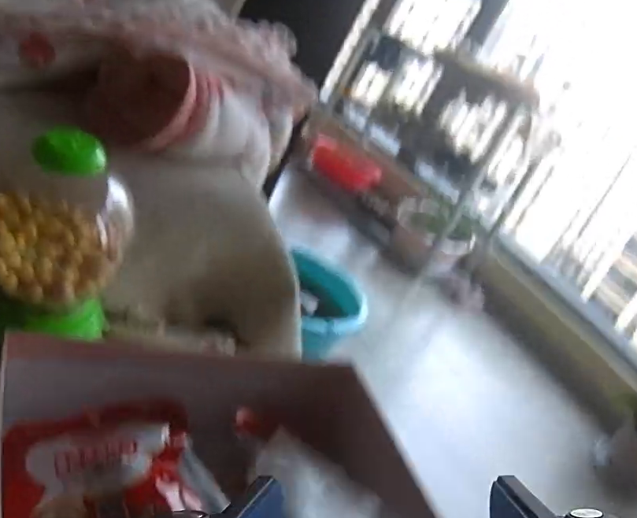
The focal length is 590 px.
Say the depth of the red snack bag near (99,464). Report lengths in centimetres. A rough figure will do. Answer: 24
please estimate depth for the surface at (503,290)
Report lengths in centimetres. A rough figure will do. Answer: 228
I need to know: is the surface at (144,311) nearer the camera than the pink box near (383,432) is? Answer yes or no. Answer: No.
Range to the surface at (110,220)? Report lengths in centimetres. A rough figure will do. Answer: 28
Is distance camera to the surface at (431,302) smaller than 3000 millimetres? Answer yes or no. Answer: Yes.
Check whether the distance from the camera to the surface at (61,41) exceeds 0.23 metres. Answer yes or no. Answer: Yes.
